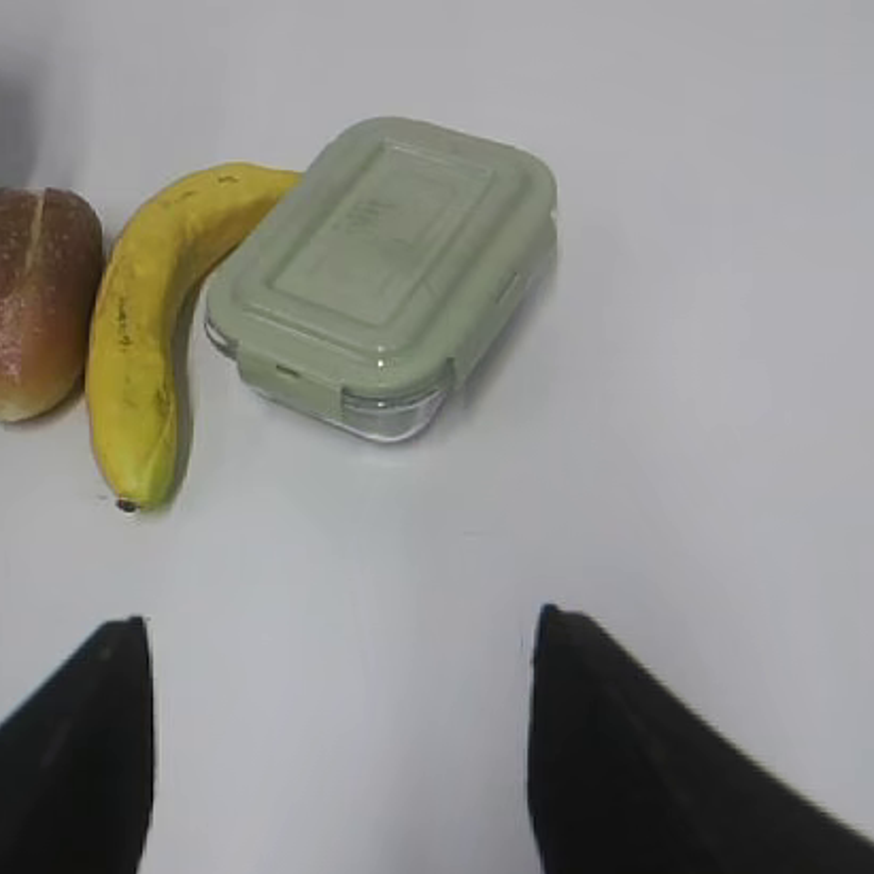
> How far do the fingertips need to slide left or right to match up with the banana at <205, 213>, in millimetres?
Left by 53mm.
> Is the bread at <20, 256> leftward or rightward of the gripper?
Left.
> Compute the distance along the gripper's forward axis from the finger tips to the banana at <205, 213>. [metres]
Around 0.372m.
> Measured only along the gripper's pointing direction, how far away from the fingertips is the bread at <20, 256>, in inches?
Around 12.6in.
